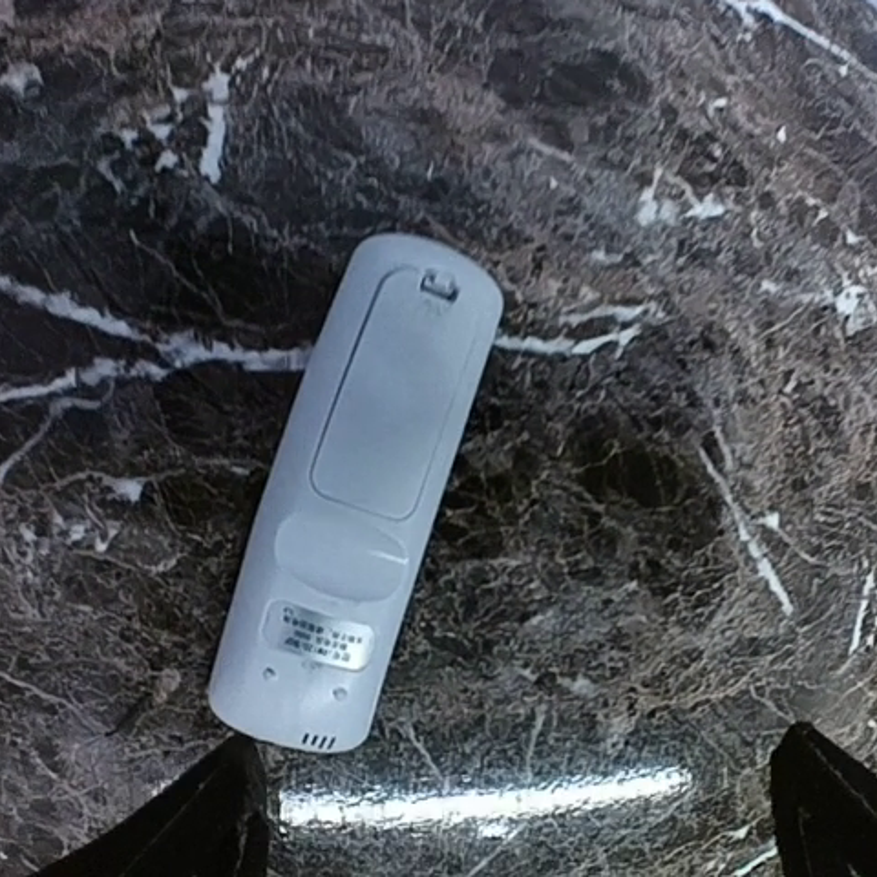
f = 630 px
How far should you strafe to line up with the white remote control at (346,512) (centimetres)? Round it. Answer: 4 left
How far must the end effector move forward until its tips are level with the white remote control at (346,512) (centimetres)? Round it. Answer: 7
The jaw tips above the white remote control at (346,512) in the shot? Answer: no
